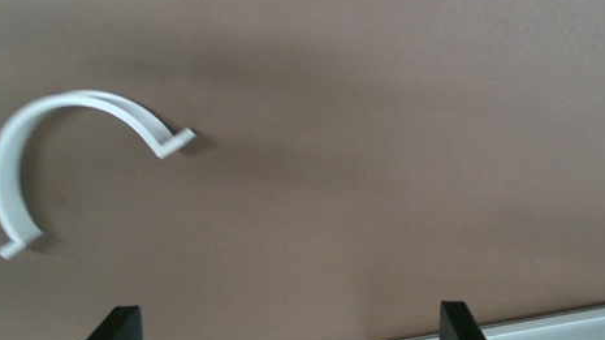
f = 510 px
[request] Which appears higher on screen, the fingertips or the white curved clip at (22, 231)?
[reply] the white curved clip at (22, 231)
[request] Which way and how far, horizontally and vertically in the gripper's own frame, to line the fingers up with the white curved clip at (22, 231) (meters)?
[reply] 0.247 m to the left; 0.052 m down
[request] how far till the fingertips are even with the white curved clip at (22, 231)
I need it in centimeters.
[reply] 25.7 cm
